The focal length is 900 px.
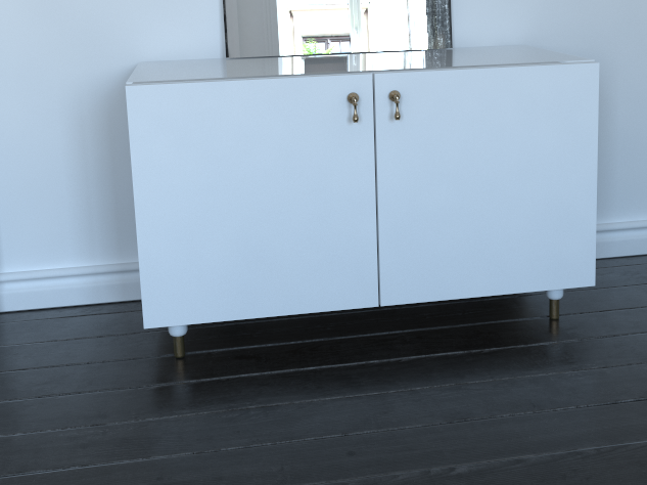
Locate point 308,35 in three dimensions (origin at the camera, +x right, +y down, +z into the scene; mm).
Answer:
(-47, -620, 2658)

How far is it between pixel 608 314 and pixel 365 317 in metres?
0.69

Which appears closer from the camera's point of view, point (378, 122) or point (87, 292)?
point (378, 122)

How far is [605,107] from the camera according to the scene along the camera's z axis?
9.52ft

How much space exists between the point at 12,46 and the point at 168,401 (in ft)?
3.77

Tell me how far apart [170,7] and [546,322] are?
142cm

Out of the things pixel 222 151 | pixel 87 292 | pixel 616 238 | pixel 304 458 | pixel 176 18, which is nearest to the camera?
pixel 304 458

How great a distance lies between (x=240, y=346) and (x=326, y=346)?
0.76 ft

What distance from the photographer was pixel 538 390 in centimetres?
216

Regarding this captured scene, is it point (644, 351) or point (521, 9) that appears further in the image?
point (521, 9)

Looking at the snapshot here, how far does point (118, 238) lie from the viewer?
9.22ft

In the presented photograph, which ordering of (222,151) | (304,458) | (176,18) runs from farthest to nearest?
(176,18) > (222,151) > (304,458)

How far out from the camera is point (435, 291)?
2.39 metres

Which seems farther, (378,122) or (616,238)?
(616,238)

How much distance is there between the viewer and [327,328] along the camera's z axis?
2571 millimetres

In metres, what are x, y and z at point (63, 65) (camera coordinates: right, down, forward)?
(-0.76, -0.52, 2.64)

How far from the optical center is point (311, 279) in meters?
2.34

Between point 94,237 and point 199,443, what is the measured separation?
100cm

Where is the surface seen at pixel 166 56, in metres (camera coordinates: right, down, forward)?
(-0.47, -0.55, 2.67)

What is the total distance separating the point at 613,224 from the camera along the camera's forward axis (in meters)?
3.01

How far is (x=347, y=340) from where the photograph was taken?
2.49 m

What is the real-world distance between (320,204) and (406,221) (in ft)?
0.75

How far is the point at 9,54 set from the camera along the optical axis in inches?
103
